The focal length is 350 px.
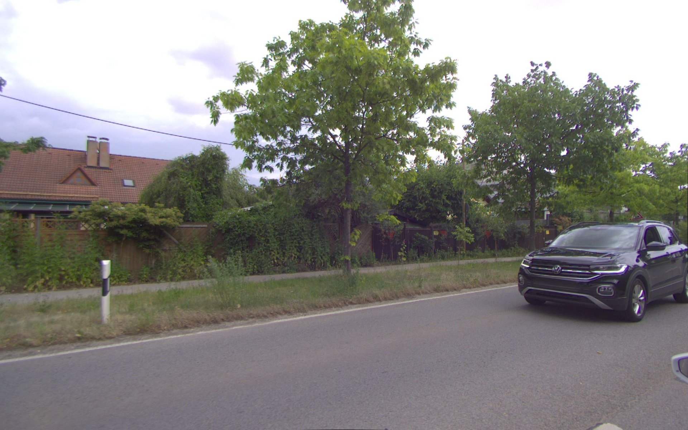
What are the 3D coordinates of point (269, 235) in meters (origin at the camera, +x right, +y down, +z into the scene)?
(-3.11, 0.71, 14.22)

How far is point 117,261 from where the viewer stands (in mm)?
11504

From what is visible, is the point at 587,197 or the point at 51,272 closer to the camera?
the point at 51,272

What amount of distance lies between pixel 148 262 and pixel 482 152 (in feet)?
43.9

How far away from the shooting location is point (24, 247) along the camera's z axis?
9.91 m

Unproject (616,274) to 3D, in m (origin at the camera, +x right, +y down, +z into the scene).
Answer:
(4.41, 0.90, 5.75)

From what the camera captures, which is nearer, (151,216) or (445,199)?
(151,216)

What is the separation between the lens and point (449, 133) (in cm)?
916

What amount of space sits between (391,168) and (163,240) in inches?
327

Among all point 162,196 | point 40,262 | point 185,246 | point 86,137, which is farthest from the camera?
point 86,137

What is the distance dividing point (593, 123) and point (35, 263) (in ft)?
59.7

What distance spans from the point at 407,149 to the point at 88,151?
30.4 m

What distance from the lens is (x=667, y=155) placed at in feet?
56.9

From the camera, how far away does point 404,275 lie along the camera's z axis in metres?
9.56

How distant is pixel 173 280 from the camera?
35.9ft

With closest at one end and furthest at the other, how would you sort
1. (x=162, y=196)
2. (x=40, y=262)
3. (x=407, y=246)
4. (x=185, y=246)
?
(x=40, y=262), (x=185, y=246), (x=162, y=196), (x=407, y=246)

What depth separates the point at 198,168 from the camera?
1537 centimetres

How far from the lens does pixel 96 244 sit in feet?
36.9

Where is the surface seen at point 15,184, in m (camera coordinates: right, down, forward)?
(-22.25, -2.13, 23.69)

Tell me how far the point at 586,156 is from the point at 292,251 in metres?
11.3

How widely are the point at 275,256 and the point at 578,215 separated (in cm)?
2706

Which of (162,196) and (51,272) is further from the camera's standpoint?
(162,196)

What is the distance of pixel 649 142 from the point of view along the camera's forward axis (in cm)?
1705
